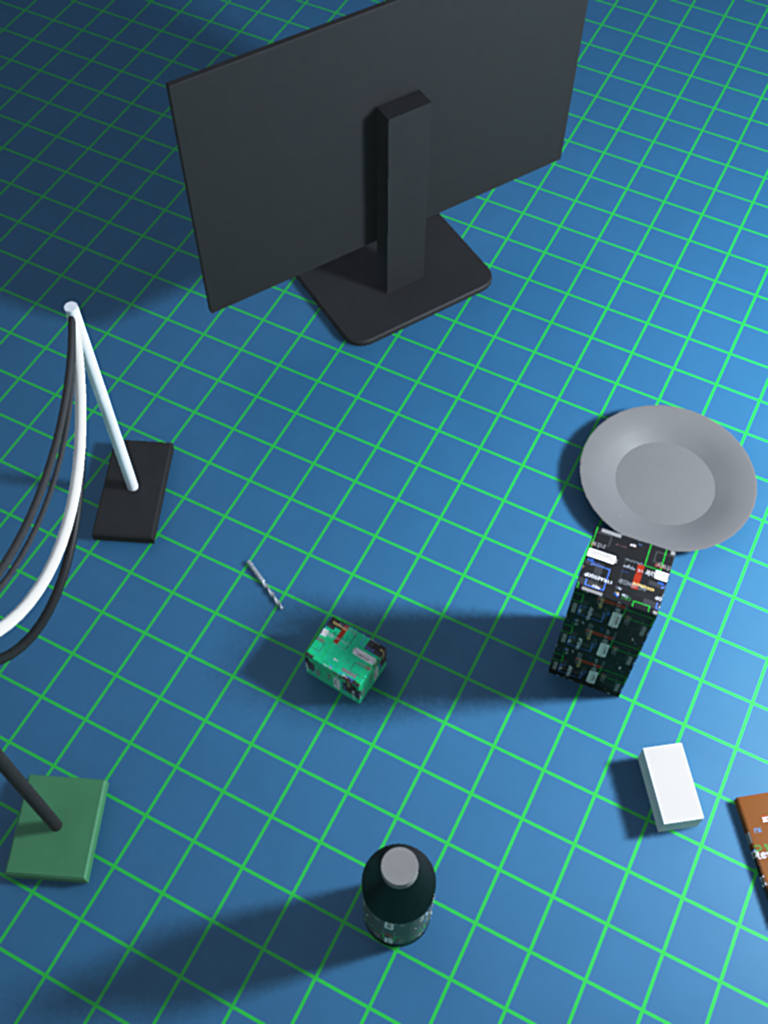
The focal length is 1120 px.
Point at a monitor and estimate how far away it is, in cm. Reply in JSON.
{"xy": [371, 151], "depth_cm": 125.8}
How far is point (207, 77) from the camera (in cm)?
106.4
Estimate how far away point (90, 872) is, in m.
1.05
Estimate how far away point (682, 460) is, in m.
1.30
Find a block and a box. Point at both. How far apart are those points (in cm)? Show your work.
Block: pixel (670, 787), depth ≈ 107.3 cm
Box: pixel (345, 659), depth ≈ 112.3 cm
Offset in the image plane ≈ 33.5 cm
Depth offset = 112.3 − 107.3 = 5.0 cm
Total distance = √(offset in the image plane² + depth offset²) = √(33.5² + 5.0²) = 33.9 cm
